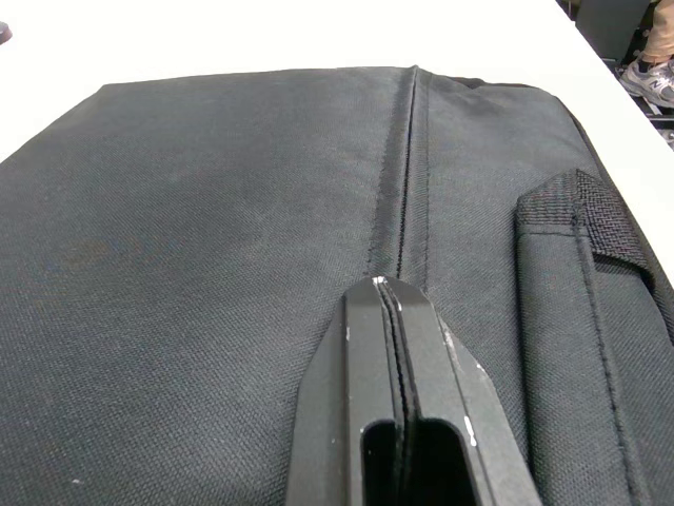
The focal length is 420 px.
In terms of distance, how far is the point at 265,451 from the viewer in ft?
0.25

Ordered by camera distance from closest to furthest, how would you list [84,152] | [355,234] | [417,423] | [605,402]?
[417,423] → [605,402] → [355,234] → [84,152]

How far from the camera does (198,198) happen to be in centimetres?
13.7

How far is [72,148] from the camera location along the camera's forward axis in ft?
0.58

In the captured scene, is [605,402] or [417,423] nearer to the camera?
[417,423]

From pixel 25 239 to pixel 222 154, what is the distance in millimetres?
70

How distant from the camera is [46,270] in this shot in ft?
0.39

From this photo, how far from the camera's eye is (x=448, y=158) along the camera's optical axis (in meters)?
0.15

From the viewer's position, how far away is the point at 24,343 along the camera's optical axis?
9.9 cm

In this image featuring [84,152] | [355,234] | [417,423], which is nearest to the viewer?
[417,423]

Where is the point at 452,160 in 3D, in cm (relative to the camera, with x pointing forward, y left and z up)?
(15.2, -4.2, 3.4)

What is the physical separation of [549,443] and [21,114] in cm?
36.5

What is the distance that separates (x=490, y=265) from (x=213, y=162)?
0.336 feet

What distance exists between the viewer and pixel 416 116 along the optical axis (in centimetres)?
17.1

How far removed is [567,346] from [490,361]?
21 mm

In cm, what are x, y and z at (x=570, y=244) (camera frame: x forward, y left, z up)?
(11.4, -6.5, 0.2)

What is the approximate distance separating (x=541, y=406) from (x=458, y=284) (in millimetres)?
35

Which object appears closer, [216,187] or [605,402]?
[605,402]

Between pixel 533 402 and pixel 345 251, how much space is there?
2.28 inches

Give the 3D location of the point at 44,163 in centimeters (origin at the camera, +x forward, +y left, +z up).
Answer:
(17.1, 12.1, 3.7)

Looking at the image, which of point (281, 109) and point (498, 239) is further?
point (281, 109)

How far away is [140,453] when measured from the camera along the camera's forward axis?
7.8 centimetres

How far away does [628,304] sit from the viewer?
4.08 inches
